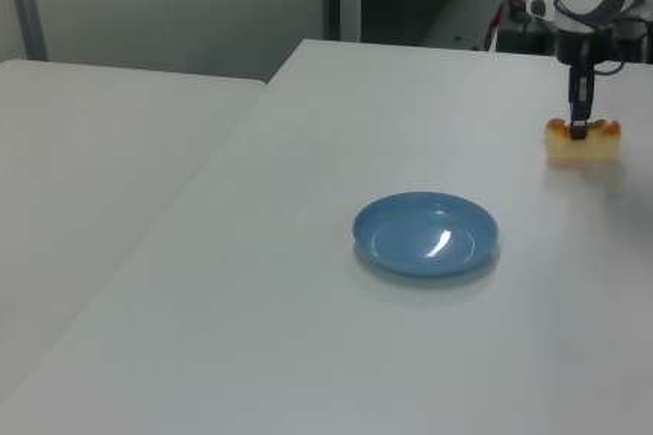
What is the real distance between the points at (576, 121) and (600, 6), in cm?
27.7
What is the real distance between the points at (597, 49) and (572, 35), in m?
0.040
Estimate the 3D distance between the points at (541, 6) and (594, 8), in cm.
19.7
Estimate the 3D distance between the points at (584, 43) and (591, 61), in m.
0.028
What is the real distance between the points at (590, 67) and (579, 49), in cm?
3.2
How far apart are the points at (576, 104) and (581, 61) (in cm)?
6.1
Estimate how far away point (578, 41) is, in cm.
129.3
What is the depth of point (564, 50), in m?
1.315
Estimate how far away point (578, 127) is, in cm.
138.8
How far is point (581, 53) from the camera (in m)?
1.302
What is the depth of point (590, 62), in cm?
130.7
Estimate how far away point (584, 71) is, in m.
1.315
